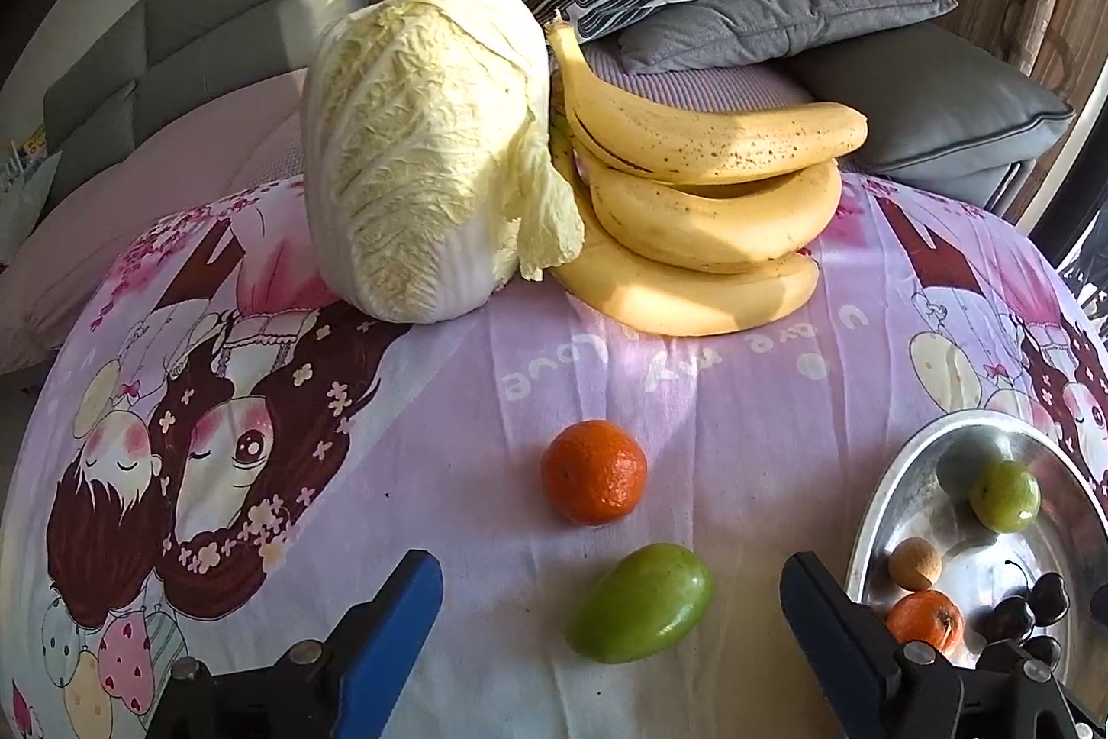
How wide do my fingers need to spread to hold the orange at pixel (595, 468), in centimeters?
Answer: 3.9 centimeters
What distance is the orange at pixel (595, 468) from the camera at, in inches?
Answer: 6.5 inches
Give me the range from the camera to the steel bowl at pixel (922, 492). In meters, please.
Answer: 0.192 meters
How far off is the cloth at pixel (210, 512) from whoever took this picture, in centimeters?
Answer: 17.5 centimeters
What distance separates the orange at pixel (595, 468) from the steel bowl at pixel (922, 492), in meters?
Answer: 0.162 meters
